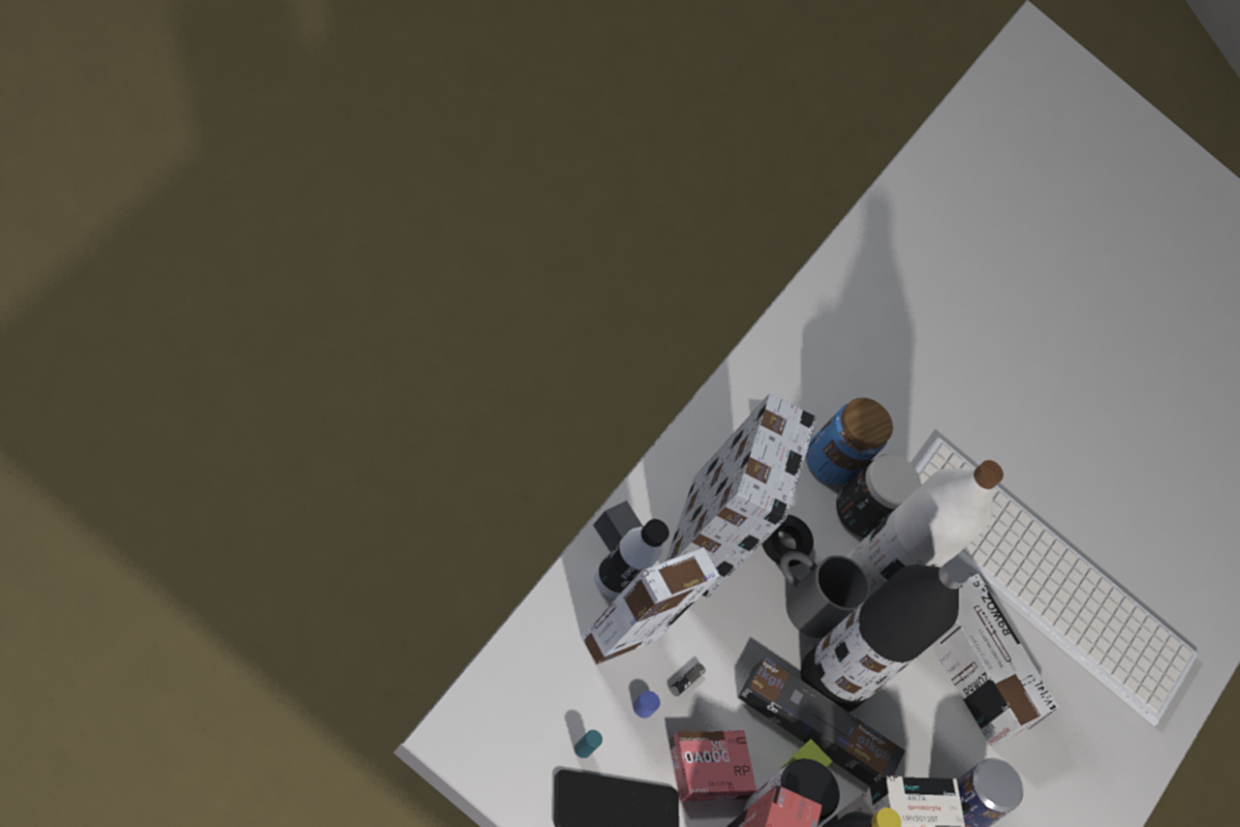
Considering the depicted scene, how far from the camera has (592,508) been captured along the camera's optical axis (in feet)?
14.428

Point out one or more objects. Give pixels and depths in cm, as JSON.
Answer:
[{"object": "box", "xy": [992, 667], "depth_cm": 332.8}, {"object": "keyboard", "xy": [1071, 600], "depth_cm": 349.4}]

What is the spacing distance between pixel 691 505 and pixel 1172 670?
2.223 ft

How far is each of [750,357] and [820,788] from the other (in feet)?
2.077

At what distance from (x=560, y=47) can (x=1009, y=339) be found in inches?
55.45

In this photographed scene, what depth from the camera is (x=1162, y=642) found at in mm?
3522

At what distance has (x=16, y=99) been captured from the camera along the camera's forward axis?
4.342 m

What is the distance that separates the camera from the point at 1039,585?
11.435 feet

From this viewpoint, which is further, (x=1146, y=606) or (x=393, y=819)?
(x=393, y=819)

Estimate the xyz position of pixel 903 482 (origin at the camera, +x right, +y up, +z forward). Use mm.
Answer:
(346, -84, 3377)

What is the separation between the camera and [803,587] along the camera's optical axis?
330.3 cm

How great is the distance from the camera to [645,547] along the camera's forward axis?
3161mm

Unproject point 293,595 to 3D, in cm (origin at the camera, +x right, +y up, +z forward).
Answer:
(-48.6, -27.0, 411.8)

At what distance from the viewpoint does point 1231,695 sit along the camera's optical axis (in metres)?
4.724

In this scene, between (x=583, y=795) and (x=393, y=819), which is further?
(x=393, y=819)

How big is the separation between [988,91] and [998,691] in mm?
975

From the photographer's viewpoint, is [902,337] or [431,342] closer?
[902,337]

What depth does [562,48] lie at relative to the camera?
4.828 metres
